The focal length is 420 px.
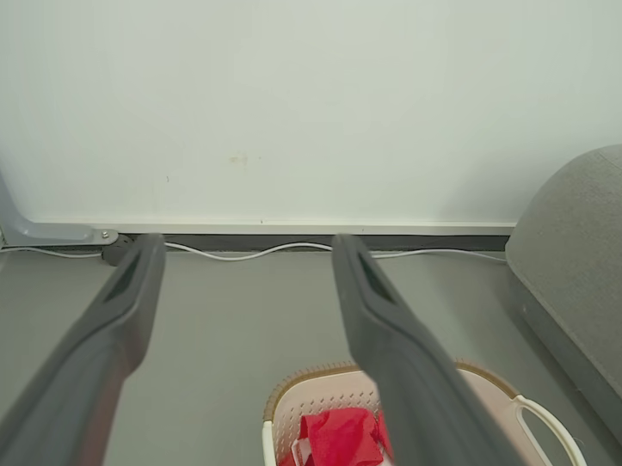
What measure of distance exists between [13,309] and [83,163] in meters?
0.240

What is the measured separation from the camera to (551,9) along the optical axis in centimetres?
60.8

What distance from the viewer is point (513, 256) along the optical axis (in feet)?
2.231

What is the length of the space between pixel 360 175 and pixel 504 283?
316mm

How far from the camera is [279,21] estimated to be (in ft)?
1.747

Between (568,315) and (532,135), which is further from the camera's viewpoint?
(532,135)

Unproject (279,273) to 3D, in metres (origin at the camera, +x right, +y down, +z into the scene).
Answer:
(-0.054, 0.069, 0.708)

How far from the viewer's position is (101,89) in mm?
522

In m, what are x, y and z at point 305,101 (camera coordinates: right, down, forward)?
(-0.008, -0.189, 0.609)

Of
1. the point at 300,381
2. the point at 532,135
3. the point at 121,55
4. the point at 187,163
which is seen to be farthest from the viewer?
the point at 532,135

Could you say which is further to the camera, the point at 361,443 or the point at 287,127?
the point at 287,127

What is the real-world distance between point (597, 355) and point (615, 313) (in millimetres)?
58

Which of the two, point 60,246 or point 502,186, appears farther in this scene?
point 502,186

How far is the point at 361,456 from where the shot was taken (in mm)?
410

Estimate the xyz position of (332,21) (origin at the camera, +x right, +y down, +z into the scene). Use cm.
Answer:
(2.7, -27.3, 55.0)

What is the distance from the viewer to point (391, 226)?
30.90 inches

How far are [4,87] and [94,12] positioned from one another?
160 millimetres

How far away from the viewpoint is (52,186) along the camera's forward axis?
58.6 cm

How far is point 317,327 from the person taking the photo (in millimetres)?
637

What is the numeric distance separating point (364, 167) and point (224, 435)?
17.61 inches

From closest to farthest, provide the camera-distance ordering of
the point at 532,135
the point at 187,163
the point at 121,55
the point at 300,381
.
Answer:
the point at 300,381
the point at 121,55
the point at 187,163
the point at 532,135

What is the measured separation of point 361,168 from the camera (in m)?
0.704

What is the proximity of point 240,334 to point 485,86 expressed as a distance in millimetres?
508
